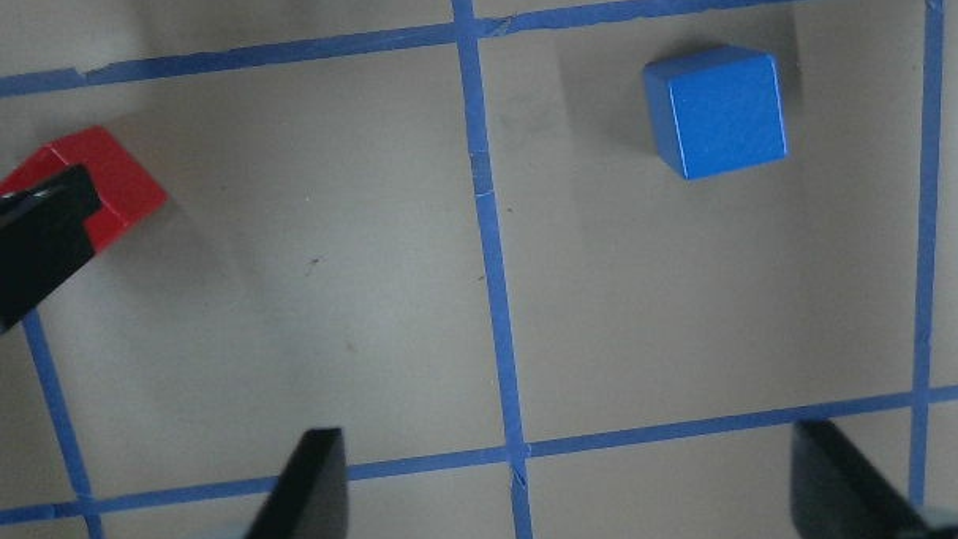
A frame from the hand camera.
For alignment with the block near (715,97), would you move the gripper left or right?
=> Right
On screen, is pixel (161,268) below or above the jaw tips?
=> Above
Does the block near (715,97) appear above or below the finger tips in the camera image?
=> Above
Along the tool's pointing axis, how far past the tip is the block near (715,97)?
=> 0.176 m
